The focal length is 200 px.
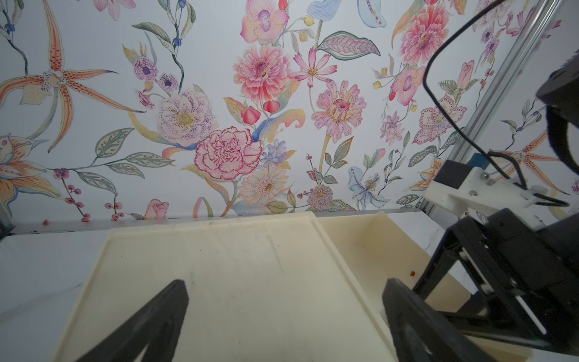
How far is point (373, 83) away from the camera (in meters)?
0.519

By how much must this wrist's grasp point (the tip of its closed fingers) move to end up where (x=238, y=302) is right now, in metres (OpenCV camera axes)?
(-0.035, 0.034, 0.051)

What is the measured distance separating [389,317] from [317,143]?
1.598 ft

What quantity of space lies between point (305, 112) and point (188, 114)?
26.7 cm

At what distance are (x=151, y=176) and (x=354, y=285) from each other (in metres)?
0.474

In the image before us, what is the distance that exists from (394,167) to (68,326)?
2.503 ft

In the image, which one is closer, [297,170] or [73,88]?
[73,88]

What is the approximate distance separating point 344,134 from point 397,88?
0.178 meters

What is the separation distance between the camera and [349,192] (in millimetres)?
681

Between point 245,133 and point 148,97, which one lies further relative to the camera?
point 245,133

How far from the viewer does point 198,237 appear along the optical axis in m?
0.182

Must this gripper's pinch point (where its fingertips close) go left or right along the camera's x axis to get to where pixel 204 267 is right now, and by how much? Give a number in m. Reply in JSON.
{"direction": "left", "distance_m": 0.066}

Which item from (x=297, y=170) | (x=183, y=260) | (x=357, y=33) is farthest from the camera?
(x=297, y=170)

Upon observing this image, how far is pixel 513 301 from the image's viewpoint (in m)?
0.109

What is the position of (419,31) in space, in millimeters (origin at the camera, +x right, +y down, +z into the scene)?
(318, -325, 486)

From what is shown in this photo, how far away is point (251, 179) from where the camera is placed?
21.36 inches

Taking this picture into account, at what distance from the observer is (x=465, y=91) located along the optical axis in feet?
1.981

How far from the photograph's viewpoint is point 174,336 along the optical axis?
8.5cm

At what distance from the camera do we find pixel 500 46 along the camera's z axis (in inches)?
21.99

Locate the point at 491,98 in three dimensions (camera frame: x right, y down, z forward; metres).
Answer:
(0.623, -0.222, 0.616)

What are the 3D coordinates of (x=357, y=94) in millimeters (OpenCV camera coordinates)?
(181, -198, 522)

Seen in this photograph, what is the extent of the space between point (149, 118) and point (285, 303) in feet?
1.399

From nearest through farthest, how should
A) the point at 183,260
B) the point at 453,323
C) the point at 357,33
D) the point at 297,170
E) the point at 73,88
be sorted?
the point at 453,323, the point at 183,260, the point at 73,88, the point at 357,33, the point at 297,170

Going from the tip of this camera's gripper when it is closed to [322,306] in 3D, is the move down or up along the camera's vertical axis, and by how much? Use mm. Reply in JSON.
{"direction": "down", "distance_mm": 43}

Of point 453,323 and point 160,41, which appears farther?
point 160,41

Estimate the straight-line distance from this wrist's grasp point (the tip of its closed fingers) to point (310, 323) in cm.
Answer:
7.0

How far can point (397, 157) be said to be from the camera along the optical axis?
66.9cm
